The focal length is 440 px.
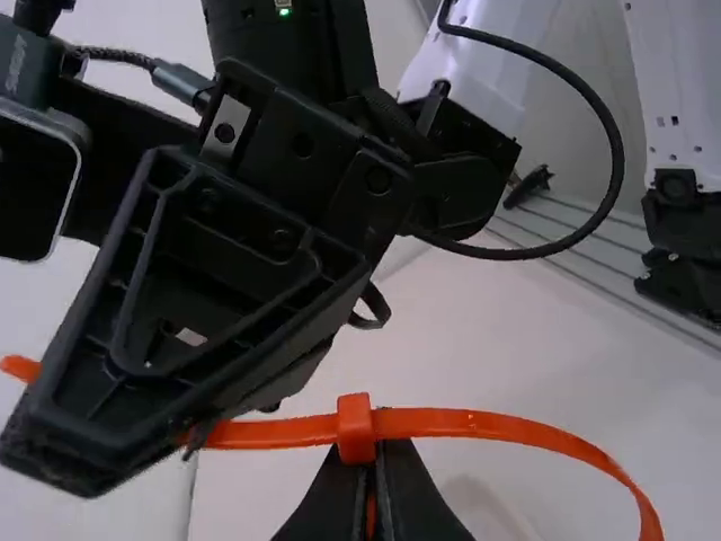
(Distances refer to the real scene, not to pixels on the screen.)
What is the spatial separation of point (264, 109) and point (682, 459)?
0.45 m

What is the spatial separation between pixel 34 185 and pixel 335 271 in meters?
0.09

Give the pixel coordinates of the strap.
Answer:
(472, 424)

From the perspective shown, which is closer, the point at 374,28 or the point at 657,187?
the point at 657,187

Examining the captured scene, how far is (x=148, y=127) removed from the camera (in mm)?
136

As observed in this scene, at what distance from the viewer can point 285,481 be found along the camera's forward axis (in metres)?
0.61

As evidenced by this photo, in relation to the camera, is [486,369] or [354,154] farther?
[486,369]

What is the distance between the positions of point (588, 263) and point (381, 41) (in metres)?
0.52

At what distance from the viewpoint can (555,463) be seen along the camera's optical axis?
1.425 feet

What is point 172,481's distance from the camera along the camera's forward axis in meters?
0.69

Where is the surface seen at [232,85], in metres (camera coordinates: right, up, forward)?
(-0.038, 0.053, 0.122)

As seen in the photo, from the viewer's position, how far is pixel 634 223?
23.71 inches

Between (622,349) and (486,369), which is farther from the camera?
(486,369)

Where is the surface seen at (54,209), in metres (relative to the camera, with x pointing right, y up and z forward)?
(-0.094, 0.020, 0.129)

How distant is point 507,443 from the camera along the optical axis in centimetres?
48.0

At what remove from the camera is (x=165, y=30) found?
684 millimetres

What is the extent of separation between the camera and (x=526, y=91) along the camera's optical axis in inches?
9.16

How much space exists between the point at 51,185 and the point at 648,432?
488 millimetres
